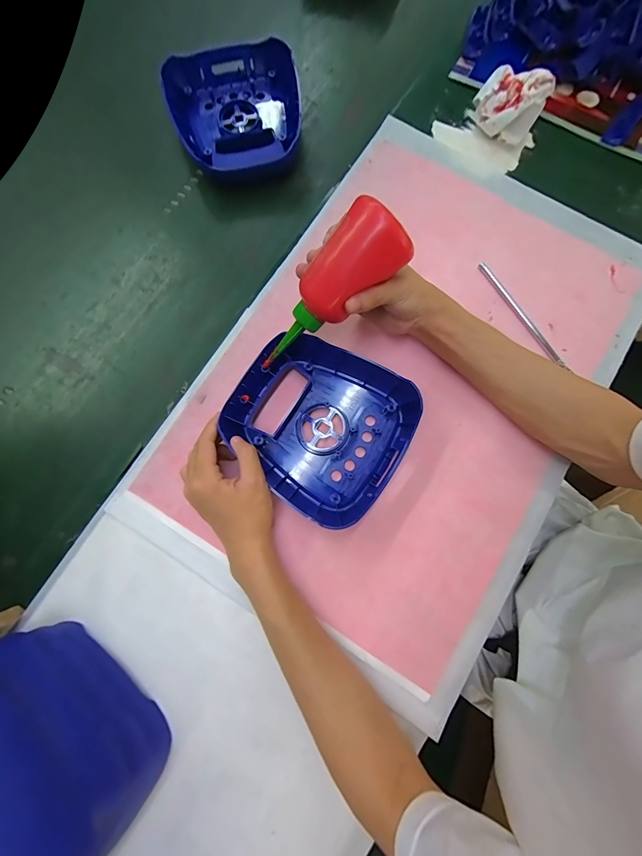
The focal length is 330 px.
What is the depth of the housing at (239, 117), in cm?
43.2
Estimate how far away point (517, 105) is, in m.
0.378
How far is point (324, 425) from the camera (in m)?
0.333
